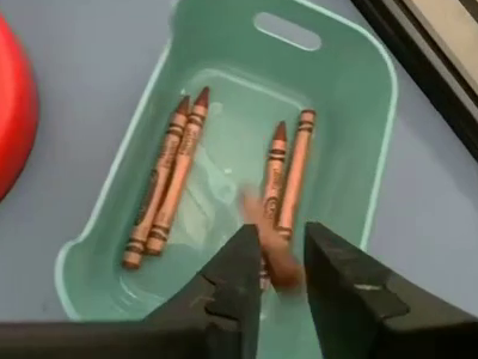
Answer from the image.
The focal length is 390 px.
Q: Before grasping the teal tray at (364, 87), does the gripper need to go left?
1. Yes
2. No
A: 2. No
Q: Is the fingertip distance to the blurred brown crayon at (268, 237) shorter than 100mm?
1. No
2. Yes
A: 2. Yes
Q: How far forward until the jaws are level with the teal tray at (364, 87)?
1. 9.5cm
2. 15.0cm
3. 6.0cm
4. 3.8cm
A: 1. 9.5cm
